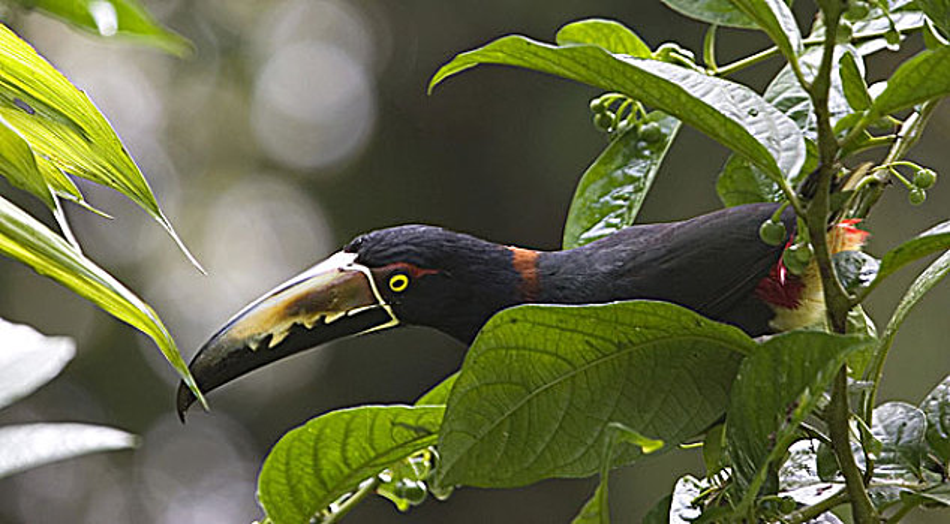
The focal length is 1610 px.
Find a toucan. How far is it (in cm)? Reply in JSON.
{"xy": [519, 276], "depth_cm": 86.2}
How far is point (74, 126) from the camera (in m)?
0.55
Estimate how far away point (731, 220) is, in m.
0.79
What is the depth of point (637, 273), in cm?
81.5
